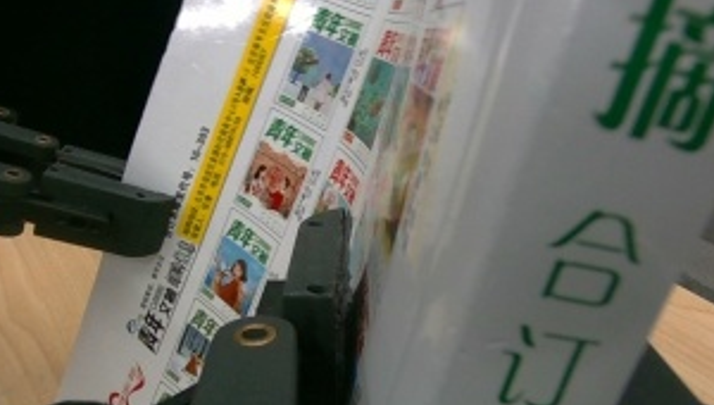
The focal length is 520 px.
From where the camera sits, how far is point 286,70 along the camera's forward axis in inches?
6.56

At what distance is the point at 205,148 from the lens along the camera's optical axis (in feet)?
0.585

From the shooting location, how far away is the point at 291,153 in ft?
0.533

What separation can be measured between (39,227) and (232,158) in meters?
0.064

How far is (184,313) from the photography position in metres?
0.176

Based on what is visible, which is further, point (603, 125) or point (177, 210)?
point (177, 210)

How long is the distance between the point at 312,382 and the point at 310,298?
0.044ft

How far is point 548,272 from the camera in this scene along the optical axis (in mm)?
43

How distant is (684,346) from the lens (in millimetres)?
301

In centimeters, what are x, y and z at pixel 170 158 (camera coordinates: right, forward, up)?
(-6.7, 18.5, 1.6)

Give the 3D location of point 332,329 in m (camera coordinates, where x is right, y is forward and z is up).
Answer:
(-0.004, 0.077, -0.019)

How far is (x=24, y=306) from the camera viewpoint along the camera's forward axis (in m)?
0.298

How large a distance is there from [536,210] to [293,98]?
0.433 feet

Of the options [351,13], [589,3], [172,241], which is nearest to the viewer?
[589,3]

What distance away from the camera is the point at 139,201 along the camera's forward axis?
0.560 feet

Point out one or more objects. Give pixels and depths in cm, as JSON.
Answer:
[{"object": "magazine", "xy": [520, 172], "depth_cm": 4.0}]

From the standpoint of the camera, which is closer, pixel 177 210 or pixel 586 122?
pixel 586 122
